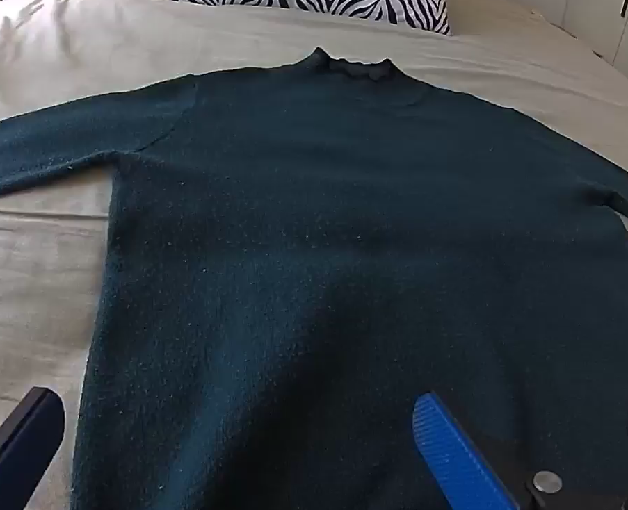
What's the camera's distance to the surface at [133, 347]? Use a full sentence. The camera's distance to the surface at [133, 347] comes out to 214 millimeters.
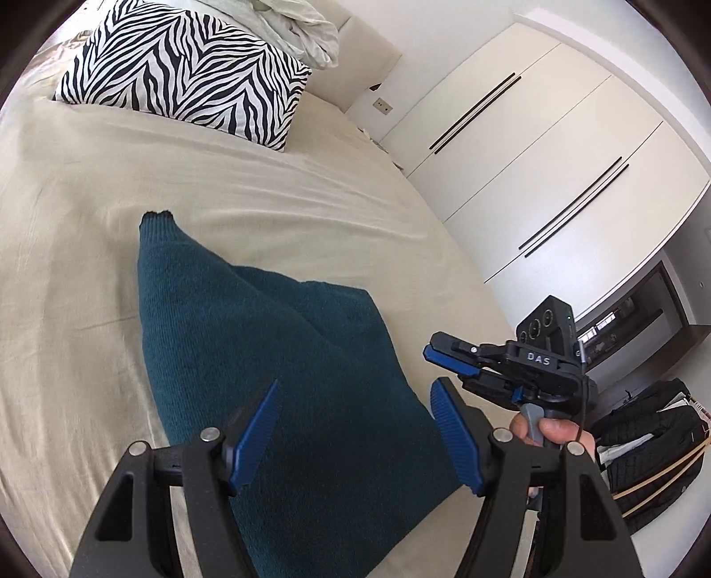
What's the camera's distance to the surface at [233, 114]? Use a full sentence. The camera's distance to the surface at [233, 114] comes out to 417 millimeters.
